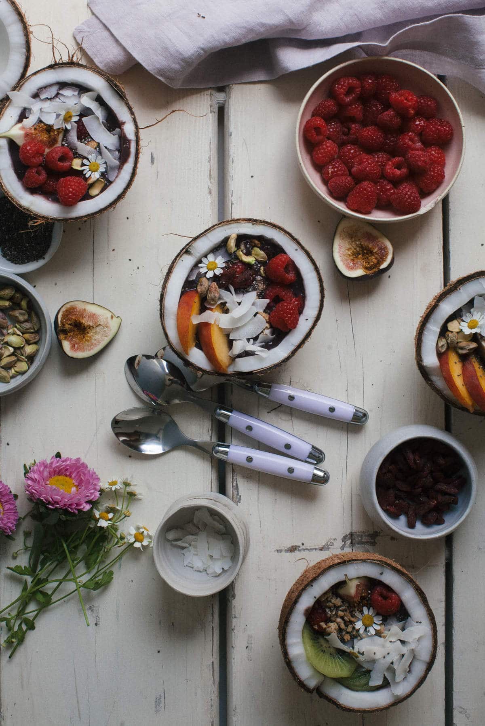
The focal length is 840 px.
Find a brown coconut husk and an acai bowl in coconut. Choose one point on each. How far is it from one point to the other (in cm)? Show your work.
Brown coconut husk: pixel (259, 370), depth ≈ 58.2 cm
Acai bowl in coconut: pixel (241, 298), depth ≈ 58.2 cm
Offset across the image ≈ 5.2 cm
Depth offset = 58.2 - 58.2 = 0.0 cm
Total distance = sqrt(offset across the image^2 + depth offset^2) = sqrt(5.2^2 + 0.0^2) = 5.2 cm
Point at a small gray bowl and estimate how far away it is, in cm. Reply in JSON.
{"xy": [401, 521], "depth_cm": 60.8}
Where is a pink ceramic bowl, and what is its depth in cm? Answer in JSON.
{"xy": [406, 81], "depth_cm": 62.0}
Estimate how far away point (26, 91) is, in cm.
59.0
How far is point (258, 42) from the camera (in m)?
0.638
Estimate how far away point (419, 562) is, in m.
0.638
